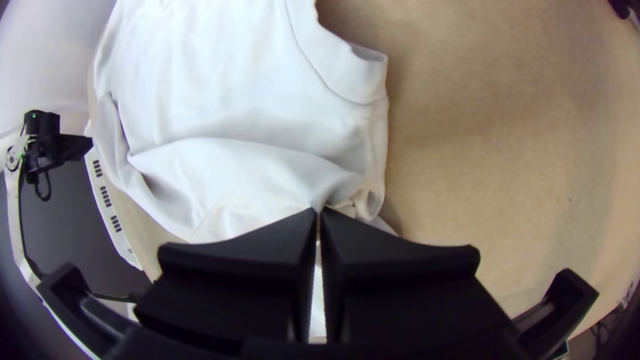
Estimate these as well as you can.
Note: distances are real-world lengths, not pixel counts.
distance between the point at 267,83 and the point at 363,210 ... 10.3cm
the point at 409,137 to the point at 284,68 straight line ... 8.7cm
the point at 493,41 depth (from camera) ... 9.0cm
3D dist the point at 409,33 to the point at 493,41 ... 5.1cm
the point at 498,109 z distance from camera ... 10.0cm
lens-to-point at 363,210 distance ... 13.8cm
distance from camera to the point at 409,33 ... 11.0cm
